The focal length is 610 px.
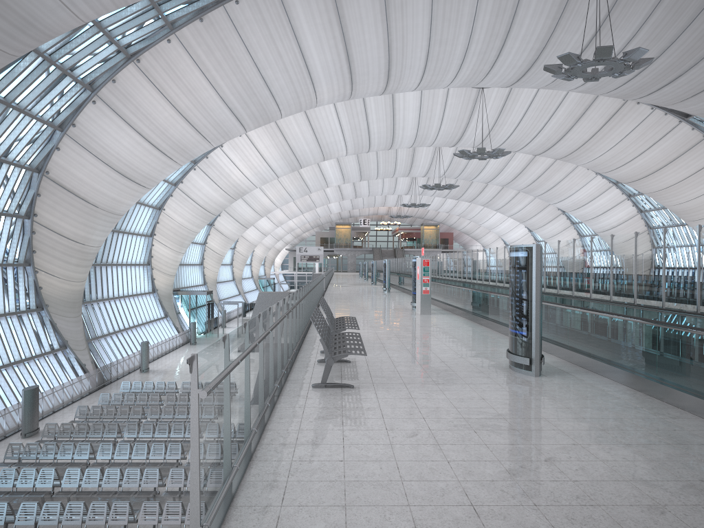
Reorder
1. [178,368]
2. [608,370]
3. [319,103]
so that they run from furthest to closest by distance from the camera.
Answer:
[178,368] > [319,103] > [608,370]

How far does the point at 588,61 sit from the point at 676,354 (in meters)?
18.7

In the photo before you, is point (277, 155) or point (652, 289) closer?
point (652, 289)

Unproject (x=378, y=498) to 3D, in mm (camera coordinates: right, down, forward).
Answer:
(178, 1575, 4091)

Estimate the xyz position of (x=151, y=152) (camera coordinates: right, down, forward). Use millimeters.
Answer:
(-9950, -5547, 30271)

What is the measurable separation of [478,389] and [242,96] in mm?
25010

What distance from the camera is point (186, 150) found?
31939mm

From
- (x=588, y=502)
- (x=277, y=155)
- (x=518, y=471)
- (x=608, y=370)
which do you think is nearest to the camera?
(x=588, y=502)

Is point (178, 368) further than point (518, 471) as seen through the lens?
Yes

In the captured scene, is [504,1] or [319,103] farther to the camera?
[319,103]

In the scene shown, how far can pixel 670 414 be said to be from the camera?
650 centimetres

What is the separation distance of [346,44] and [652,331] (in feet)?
78.2

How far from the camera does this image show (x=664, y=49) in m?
29.5

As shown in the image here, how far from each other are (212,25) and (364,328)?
1697 centimetres

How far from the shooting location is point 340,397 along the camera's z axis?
7231 mm

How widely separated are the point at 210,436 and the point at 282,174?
4858 centimetres

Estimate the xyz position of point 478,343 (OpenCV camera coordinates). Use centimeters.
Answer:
(255, 160, 1231)

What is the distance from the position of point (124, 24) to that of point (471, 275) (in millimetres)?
16675

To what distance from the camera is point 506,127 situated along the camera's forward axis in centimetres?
4784

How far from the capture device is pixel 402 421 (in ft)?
20.0

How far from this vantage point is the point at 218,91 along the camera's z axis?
28.7 m

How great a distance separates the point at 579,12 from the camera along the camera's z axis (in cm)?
2762

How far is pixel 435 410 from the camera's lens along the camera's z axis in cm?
661
